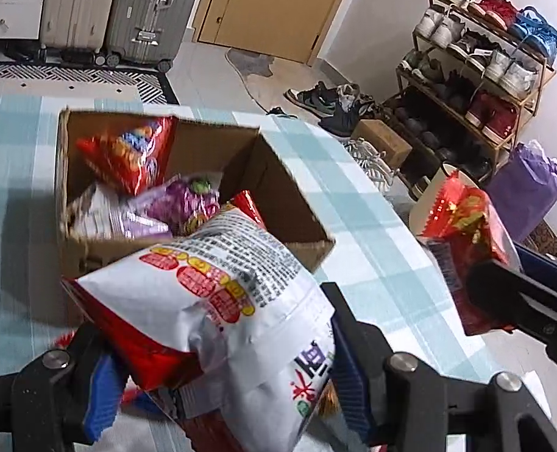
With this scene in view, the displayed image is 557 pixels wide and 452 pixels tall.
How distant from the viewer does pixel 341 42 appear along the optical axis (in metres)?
2.424

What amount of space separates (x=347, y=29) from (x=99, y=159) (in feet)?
8.322

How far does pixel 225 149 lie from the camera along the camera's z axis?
380mm

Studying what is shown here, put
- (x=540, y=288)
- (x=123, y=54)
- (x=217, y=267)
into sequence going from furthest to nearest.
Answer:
(x=123, y=54) > (x=540, y=288) > (x=217, y=267)

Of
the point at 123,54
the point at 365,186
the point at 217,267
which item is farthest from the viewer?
the point at 123,54

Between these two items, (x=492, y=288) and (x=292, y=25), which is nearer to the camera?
(x=492, y=288)

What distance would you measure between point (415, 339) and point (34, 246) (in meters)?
0.421

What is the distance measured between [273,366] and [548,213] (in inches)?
71.64

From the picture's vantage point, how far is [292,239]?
1.102 ft

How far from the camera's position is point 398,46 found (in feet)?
6.641

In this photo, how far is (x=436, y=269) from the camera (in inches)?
21.06

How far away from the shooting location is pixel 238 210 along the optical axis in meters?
0.134

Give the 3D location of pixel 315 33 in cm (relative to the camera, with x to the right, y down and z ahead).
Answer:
(29.4, -135.2, 241.6)

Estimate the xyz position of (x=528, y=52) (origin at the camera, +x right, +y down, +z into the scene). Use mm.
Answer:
(1067, -671, 1176)

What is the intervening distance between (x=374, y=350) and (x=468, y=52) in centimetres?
170.1

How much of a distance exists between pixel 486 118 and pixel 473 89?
199mm

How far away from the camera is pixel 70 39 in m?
1.285

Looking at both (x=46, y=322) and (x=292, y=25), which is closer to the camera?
(x=46, y=322)

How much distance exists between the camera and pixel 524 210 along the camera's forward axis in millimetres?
1282

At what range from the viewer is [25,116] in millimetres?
392

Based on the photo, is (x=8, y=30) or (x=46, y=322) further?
(x=8, y=30)

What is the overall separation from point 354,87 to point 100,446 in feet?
7.528

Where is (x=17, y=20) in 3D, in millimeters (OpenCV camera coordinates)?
(-1059, -840, 1101)
